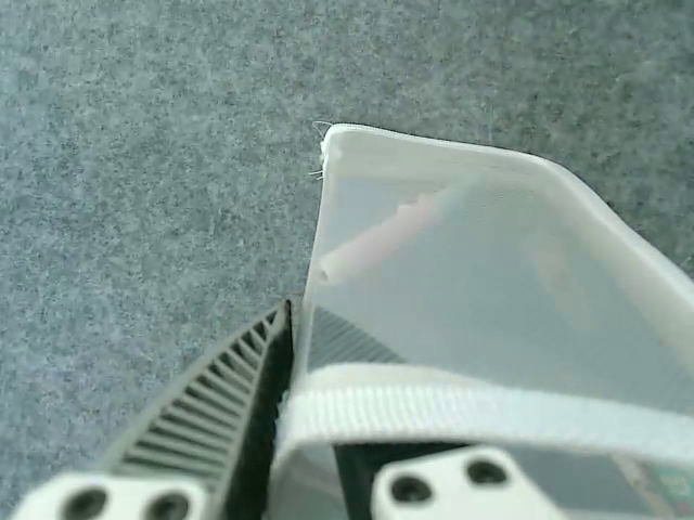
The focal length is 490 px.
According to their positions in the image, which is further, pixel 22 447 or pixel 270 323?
pixel 22 447

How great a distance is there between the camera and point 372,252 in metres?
0.192

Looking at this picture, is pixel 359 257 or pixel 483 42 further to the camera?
pixel 483 42

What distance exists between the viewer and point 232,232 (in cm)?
26.1

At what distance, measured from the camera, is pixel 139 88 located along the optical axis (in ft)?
0.867

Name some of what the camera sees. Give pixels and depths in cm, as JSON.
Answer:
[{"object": "pale stick", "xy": [380, 232], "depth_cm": 19.3}, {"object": "pouch", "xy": [477, 294], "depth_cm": 19.2}]

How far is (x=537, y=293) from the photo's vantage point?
19.4 cm

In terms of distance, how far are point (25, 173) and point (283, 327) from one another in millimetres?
239

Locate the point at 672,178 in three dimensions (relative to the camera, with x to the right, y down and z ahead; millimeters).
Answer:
(167, -45, 251)

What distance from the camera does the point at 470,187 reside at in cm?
19.8

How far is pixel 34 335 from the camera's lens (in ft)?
0.866

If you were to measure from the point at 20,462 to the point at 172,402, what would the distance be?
0.255 meters

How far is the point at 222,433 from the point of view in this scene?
6.9 centimetres

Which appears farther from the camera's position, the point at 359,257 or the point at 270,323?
the point at 359,257

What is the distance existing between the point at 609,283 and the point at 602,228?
0.074 ft

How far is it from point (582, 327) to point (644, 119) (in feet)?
0.439

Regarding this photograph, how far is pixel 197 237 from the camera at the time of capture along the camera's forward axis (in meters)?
0.262

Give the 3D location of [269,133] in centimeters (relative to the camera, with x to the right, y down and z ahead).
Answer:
(-4.1, -7.0, 26.1)
